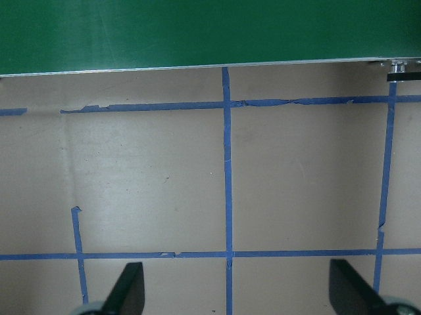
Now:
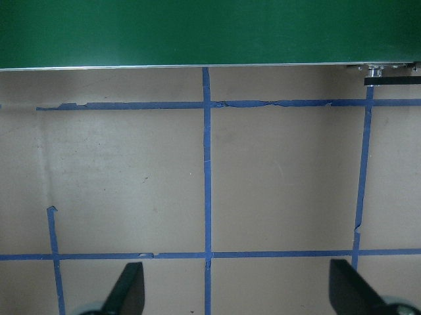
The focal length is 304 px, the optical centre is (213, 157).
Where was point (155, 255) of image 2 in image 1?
[177, 254]
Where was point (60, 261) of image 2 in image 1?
[84, 260]
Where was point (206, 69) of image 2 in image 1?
[226, 69]
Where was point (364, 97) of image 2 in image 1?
[387, 93]
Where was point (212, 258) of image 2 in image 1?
[233, 258]
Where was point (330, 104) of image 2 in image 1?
[352, 101]
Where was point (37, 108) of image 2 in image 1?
[61, 111]
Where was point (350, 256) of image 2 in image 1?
[373, 256]
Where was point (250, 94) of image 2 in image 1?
[270, 92]
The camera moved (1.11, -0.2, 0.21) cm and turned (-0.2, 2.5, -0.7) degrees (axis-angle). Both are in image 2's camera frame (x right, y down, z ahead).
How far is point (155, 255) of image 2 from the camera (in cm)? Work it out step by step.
Same point in image 1: (177, 254)
Lens distortion: small
With the camera's turn undone = (177, 254) rotated by (0.2, -2.5, 0.7) degrees = (162, 253)
Shift in x = 162 - 155 = 7 px, too small to triangulate
Estimated depth ≈ 49.6 cm
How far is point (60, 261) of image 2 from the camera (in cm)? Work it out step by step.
Same point in image 1: (84, 260)
Lens distortion: small
With the camera's turn undone = (84, 260) rotated by (0.2, -2.5, 0.7) degrees = (67, 259)
Shift in x = 67 - 60 = 7 px, too small to triangulate
Estimated depth ≈ 49.6 cm
